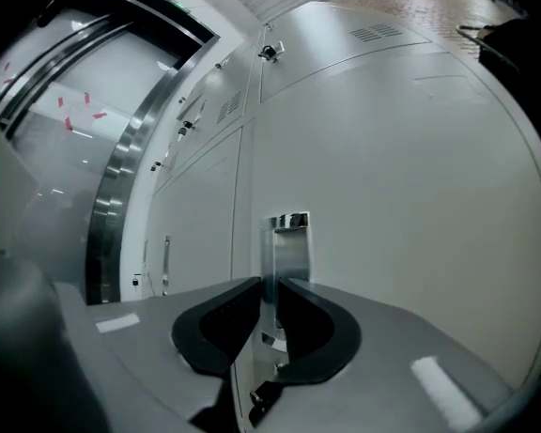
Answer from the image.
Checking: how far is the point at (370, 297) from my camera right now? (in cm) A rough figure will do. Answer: 7 centimeters.
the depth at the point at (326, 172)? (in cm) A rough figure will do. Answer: About 10 centimeters.
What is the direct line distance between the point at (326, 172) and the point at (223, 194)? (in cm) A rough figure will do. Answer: About 12 centimeters, straight-line.
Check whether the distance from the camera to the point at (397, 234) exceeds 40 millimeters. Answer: Yes
